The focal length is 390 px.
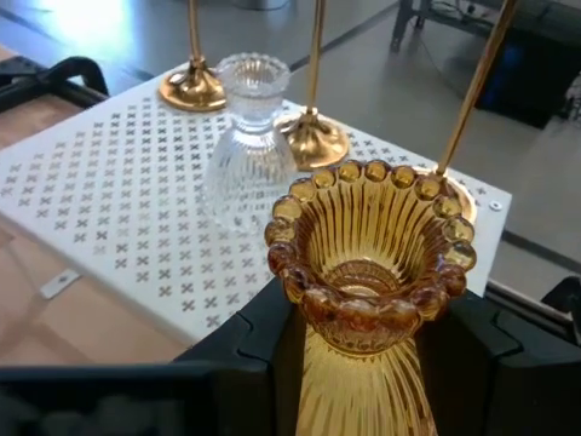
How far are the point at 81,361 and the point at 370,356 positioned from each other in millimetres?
308

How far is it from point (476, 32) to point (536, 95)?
724 millimetres

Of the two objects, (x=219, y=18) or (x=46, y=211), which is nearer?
(x=46, y=211)

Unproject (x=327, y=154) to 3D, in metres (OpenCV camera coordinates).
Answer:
(0.029, -0.048, 0.295)

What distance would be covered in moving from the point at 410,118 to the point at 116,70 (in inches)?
66.95

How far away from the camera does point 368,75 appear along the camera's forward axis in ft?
8.305

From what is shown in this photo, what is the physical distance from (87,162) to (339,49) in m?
2.781

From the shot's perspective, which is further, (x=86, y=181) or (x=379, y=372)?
(x=86, y=181)

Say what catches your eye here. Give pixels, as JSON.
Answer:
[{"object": "clear glass holder", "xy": [243, 147]}, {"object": "amber glass candle holder", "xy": [364, 267]}]

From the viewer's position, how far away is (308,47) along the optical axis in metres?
2.698

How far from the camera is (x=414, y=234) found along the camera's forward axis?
0.088m

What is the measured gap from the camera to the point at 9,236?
40.6 centimetres

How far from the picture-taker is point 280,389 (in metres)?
0.067

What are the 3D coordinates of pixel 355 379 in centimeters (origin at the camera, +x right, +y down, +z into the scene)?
(1.7, 4.1, 9.9)

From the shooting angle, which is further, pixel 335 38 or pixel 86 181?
pixel 335 38

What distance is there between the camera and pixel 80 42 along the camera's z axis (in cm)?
248.8

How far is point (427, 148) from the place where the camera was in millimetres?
2046

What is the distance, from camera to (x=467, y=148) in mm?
2068
